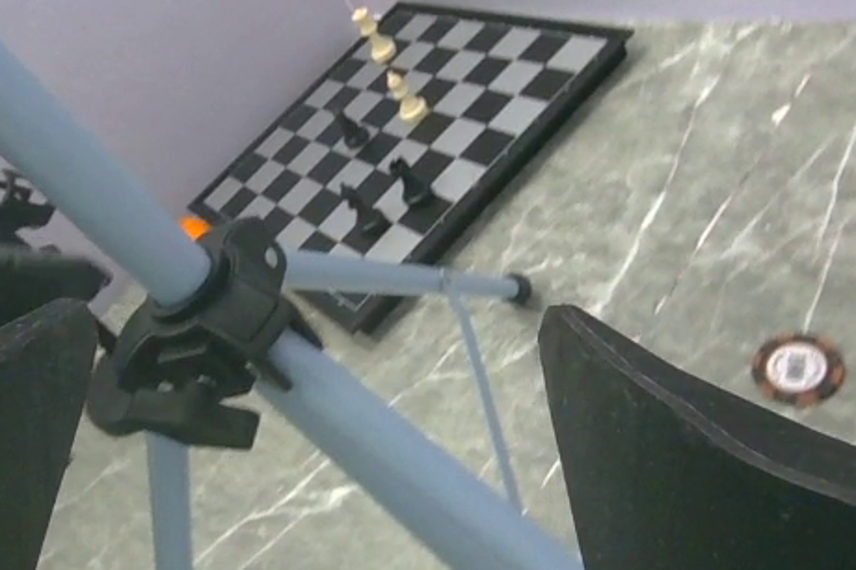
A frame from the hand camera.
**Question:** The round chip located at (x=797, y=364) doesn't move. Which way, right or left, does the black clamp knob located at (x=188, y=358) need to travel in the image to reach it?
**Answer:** right

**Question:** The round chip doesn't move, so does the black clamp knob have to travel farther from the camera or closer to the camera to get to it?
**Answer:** farther

